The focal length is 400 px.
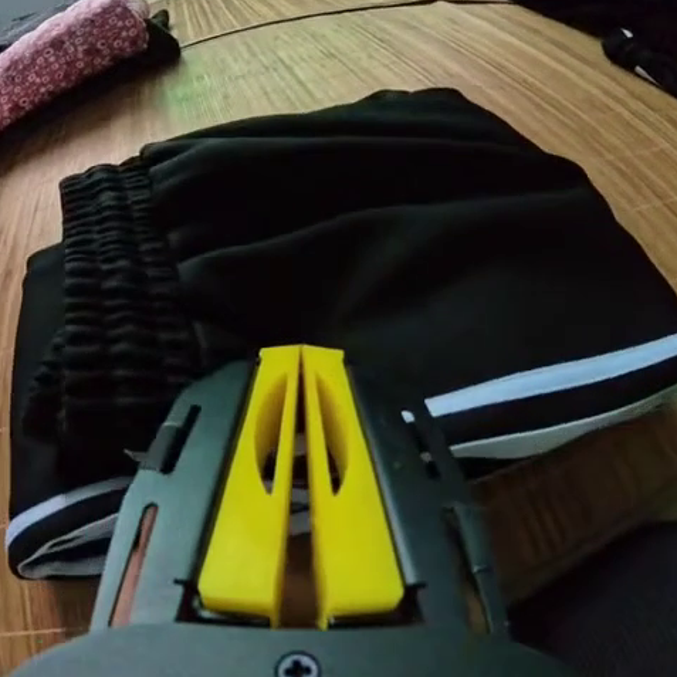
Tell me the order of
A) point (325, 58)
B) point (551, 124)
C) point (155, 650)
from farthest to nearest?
point (325, 58)
point (551, 124)
point (155, 650)

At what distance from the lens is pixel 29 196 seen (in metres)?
0.375

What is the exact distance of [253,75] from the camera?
457 mm

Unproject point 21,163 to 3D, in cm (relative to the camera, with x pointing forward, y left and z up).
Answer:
(42.8, 44.4, 26.0)

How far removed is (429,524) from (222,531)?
0.132 ft

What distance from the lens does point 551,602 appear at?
0.150m

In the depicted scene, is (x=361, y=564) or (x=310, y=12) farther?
(x=310, y=12)

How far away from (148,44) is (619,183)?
25.72 inches

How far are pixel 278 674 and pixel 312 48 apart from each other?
25.36 inches

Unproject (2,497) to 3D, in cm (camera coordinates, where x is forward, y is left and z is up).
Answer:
(19.5, 22.6, -10.6)

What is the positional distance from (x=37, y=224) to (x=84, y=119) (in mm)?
238

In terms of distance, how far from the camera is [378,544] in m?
0.069

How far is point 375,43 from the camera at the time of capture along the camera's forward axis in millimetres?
490

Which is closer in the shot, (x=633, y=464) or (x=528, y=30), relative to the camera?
(x=633, y=464)

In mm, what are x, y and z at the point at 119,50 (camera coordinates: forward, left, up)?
(451, 312, 439)

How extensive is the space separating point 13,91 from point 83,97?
11.4 cm

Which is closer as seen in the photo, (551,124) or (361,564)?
(361,564)

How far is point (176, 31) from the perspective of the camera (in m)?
0.628

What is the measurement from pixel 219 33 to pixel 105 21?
0.219m

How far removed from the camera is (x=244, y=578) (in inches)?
2.36

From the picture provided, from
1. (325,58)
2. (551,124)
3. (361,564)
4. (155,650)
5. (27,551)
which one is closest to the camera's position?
(155,650)

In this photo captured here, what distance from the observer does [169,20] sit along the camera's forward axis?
709 mm

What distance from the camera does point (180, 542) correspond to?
0.063 meters
